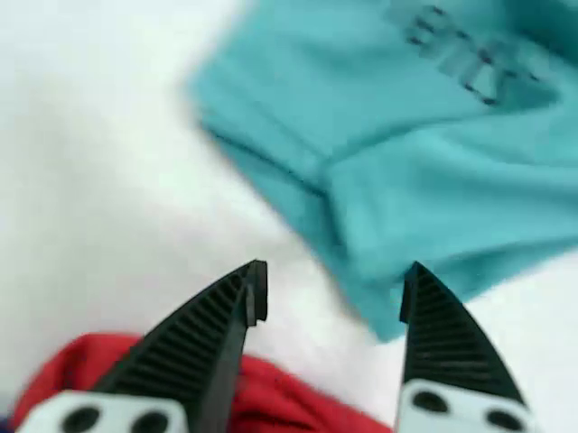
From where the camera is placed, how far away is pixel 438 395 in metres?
0.078

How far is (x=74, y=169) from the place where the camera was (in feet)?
0.621

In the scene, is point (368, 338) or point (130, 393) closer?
point (130, 393)

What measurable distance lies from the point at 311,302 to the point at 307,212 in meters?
0.041

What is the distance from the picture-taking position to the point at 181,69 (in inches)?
6.54

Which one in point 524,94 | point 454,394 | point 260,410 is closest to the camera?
point 454,394

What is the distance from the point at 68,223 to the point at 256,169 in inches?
3.92

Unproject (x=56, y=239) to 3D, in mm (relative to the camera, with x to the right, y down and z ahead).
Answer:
(-114, 11, 201)

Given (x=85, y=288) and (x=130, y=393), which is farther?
(x=85, y=288)

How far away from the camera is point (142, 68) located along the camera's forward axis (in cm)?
16.9

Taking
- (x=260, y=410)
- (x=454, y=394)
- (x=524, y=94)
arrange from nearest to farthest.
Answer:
(x=454, y=394)
(x=524, y=94)
(x=260, y=410)

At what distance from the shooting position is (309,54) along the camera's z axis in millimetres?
154

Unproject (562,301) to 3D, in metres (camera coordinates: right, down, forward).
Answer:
(0.105, 0.033, 0.157)

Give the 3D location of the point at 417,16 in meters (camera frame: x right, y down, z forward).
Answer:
(0.046, -0.071, 0.145)

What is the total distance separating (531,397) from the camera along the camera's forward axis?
16.7 centimetres

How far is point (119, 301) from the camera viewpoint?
0.201m

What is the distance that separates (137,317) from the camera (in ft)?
0.661

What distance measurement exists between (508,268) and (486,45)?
8.2cm

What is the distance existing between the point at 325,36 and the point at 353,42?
1.1 centimetres

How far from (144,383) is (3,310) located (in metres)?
0.186

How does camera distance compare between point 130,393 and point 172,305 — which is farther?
point 172,305

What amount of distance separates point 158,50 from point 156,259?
0.300 ft

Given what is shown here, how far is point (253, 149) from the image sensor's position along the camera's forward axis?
0.168 meters
